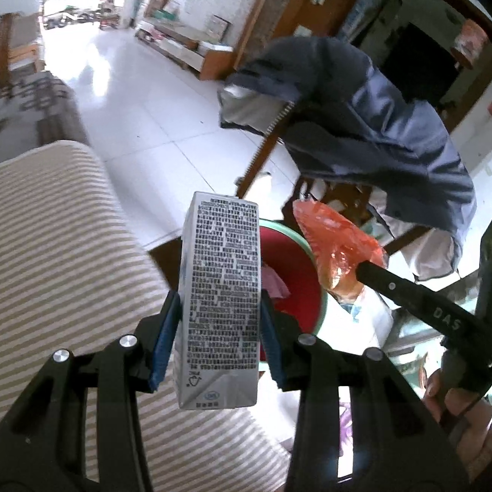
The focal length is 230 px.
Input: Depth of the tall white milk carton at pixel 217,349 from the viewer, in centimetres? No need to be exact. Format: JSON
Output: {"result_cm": 10}
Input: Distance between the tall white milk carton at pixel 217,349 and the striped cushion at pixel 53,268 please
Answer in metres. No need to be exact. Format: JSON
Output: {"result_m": 0.19}
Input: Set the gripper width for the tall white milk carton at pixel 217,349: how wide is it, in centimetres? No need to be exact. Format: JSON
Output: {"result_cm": 4}
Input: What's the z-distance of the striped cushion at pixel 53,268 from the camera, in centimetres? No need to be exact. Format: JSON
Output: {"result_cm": 19}
